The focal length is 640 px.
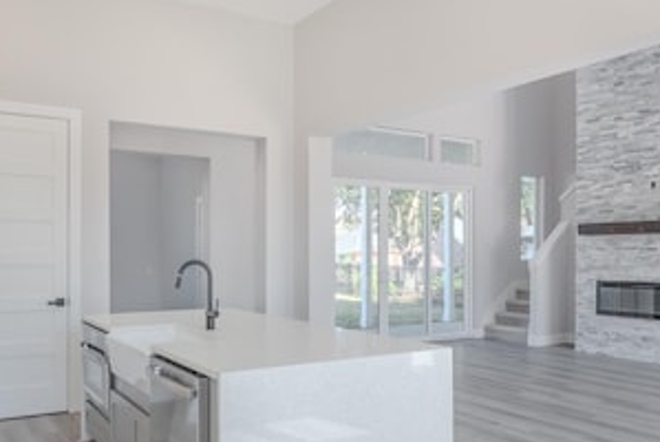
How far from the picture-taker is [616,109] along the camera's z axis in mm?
7860

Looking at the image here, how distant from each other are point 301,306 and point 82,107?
2595mm

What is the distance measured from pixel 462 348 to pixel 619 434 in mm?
3991

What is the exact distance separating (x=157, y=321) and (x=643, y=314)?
589 cm

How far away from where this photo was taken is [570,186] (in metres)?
9.88

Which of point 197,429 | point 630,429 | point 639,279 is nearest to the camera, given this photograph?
point 197,429

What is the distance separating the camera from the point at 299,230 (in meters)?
6.15

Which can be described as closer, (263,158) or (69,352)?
(69,352)

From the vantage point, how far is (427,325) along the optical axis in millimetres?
9065

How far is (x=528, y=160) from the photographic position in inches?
404

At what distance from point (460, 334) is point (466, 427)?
16.0 feet

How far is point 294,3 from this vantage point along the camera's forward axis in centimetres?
575

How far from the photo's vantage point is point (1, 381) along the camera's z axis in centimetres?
463

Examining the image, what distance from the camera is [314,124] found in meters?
5.97

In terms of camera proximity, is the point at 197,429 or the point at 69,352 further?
the point at 69,352

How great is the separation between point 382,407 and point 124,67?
3.94 m

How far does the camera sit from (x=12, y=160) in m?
4.79

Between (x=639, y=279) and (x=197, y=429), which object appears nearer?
(x=197, y=429)

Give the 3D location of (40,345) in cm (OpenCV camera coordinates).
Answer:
(-221, 96, 480)

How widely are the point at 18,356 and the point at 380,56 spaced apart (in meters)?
3.60

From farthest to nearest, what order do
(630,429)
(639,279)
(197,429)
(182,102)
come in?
(639,279)
(182,102)
(630,429)
(197,429)

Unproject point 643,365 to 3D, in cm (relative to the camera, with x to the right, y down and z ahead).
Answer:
(344, 161, 712)

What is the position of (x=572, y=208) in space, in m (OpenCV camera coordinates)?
(3.55, -0.15, 9.57)
